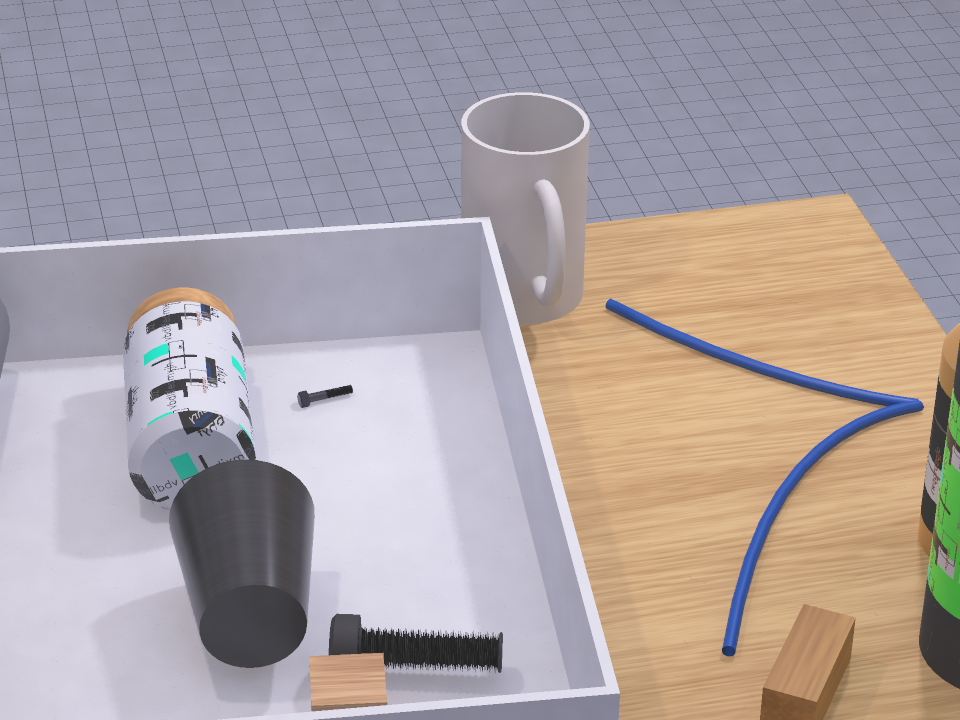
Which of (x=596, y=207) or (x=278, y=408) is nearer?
(x=278, y=408)

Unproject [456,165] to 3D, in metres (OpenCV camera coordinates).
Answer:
(-0.026, -0.218, 2.910)

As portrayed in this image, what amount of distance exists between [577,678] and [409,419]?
25.0 centimetres

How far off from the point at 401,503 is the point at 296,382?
0.125 meters

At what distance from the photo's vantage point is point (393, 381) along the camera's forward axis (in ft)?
4.708

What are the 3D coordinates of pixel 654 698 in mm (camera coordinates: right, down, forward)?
(82, 160, 1225)

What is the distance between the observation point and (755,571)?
1304 mm

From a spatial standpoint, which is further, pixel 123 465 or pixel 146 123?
pixel 146 123

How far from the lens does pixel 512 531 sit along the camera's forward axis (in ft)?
4.346

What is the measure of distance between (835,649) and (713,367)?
10.82 inches

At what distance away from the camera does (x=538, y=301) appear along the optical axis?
57.68 inches

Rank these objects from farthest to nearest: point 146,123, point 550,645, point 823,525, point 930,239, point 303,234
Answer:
point 146,123
point 930,239
point 303,234
point 823,525
point 550,645

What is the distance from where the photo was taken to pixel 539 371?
1.450 metres

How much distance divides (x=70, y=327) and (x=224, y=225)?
136.6 cm

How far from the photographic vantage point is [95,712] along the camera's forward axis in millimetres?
1208

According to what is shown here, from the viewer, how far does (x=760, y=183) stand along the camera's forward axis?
2.884 metres

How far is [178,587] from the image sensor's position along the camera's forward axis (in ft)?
4.215
